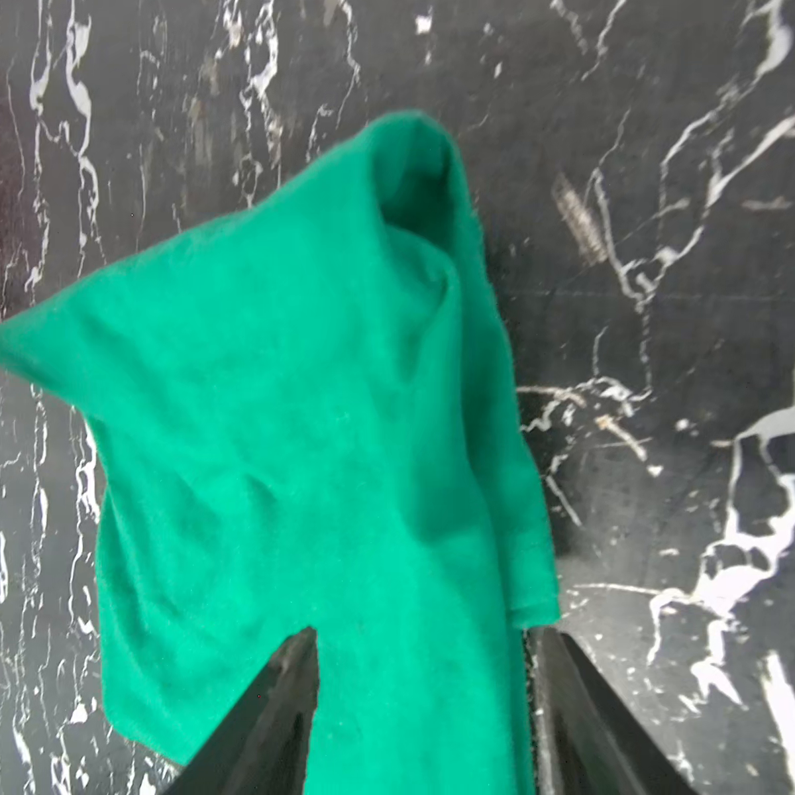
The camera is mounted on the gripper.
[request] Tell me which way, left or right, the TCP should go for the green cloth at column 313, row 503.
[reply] Should be left.
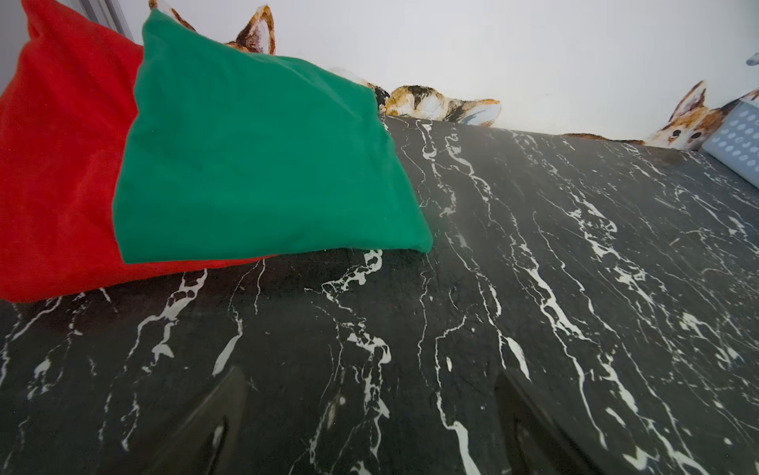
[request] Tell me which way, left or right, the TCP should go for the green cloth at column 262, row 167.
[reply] Should be left.
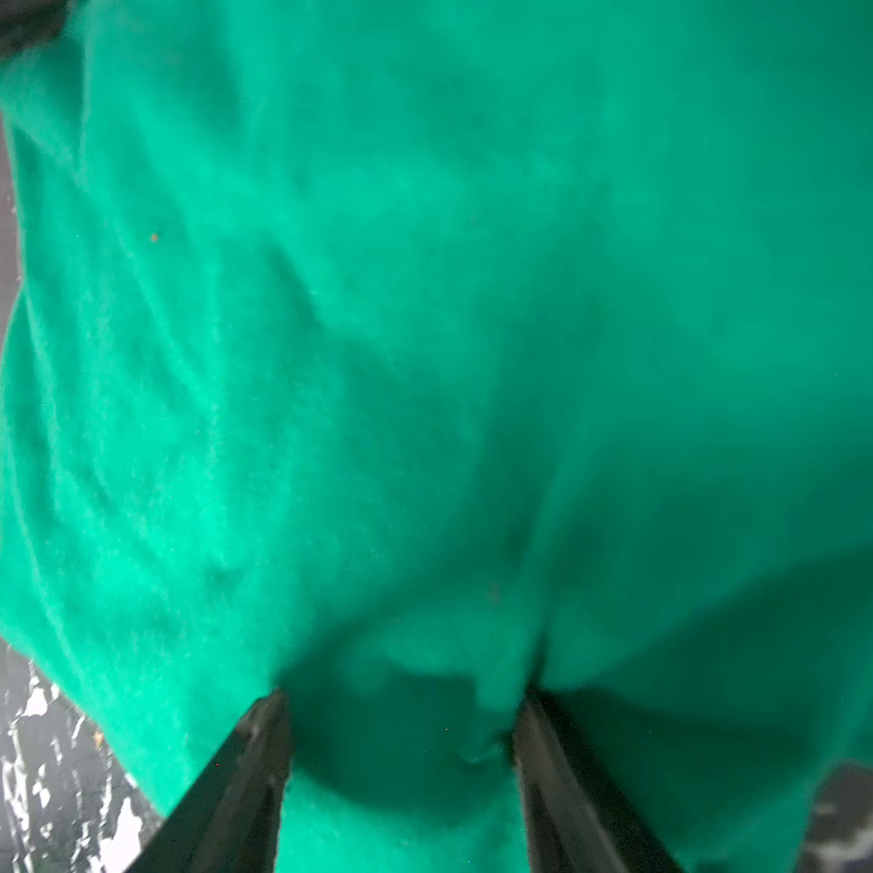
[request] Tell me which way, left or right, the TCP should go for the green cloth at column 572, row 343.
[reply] Should be right.
